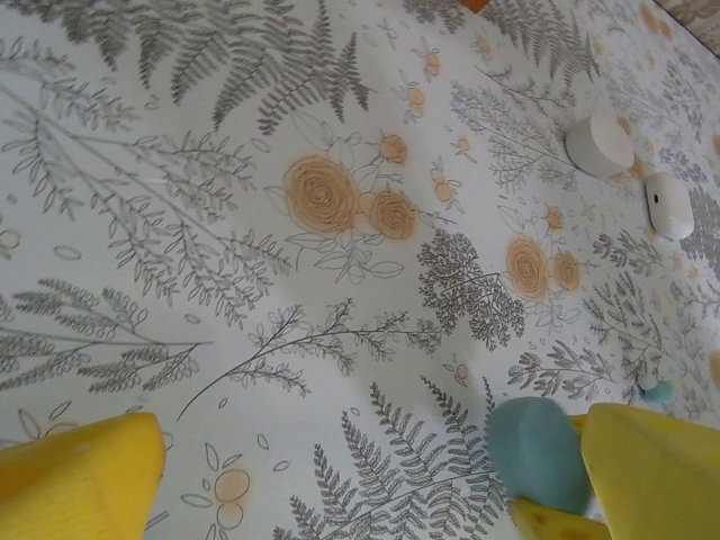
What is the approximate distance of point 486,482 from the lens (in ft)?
0.733

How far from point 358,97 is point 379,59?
0.117 feet

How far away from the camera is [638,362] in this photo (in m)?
0.326

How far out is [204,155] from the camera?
0.605 ft

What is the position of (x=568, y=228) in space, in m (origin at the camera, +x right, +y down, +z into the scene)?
(0.149, -0.030, 0.317)

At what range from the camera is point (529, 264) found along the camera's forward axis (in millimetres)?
283

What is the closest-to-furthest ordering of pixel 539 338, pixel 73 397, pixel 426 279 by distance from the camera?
pixel 73 397 → pixel 426 279 → pixel 539 338

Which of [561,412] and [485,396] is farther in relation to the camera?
[485,396]

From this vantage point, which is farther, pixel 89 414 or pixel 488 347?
pixel 488 347

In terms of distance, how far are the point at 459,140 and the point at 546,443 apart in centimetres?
18.0

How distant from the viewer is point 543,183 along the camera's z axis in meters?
0.314

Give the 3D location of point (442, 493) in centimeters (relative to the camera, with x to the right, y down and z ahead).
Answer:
(3.8, 10.6, 20.8)

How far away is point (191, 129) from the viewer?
18.5cm

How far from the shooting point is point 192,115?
0.186 metres

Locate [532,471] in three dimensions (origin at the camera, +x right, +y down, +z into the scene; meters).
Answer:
(0.073, 0.087, 0.188)

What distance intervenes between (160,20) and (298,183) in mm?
91

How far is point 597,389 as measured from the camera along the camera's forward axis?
29.1cm

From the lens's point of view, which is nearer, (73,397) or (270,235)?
(73,397)

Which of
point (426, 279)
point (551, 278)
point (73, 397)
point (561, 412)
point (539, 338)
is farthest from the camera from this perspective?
point (551, 278)

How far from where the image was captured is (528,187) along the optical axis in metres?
0.302

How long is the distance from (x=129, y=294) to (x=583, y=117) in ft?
1.215

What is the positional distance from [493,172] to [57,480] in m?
0.274

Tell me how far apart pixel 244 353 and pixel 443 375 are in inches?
4.09
